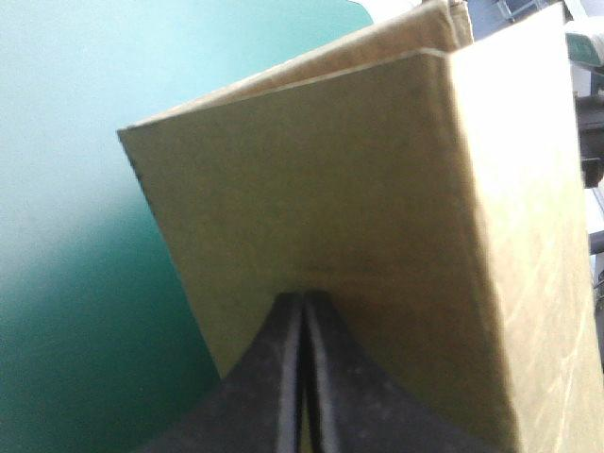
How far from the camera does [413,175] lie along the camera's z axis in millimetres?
90

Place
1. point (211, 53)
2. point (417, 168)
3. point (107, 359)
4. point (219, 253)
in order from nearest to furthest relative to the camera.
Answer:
point (417, 168) < point (219, 253) < point (107, 359) < point (211, 53)

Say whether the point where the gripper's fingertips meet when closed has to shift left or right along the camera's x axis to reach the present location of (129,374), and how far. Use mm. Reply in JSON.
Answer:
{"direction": "left", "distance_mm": 106}

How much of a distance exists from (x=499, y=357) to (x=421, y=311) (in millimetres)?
18

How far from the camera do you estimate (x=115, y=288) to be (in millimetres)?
308

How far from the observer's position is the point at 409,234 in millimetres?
97

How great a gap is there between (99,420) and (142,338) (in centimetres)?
5.3

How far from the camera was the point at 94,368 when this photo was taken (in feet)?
0.92

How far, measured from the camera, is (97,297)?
0.30 meters

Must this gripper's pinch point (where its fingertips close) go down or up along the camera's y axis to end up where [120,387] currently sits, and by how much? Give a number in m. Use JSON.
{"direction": "down", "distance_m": 0.080}

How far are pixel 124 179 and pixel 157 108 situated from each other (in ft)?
0.27

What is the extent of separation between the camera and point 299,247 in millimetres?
118

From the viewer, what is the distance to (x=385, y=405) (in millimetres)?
69

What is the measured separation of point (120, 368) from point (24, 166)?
0.460 feet

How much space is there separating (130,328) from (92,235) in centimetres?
6.6

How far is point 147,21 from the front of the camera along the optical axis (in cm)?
42.9

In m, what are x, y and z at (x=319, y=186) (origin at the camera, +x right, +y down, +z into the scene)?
(0.005, -0.004, 0.106)

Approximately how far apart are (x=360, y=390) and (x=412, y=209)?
37 millimetres

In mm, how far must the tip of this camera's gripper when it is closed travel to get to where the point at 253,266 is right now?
24

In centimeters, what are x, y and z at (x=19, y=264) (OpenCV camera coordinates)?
(-16.1, 3.6, 27.3)

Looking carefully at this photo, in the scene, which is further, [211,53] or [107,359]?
[211,53]

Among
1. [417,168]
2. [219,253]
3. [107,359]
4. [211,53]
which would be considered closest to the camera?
[417,168]

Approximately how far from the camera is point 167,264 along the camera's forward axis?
343 millimetres

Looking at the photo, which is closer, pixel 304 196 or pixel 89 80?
pixel 304 196

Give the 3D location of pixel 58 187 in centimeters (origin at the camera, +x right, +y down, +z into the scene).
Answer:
(-15.7, -1.0, 30.7)

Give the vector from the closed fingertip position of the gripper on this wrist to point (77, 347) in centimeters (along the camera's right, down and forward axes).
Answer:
(-13.1, 5.4, 15.8)
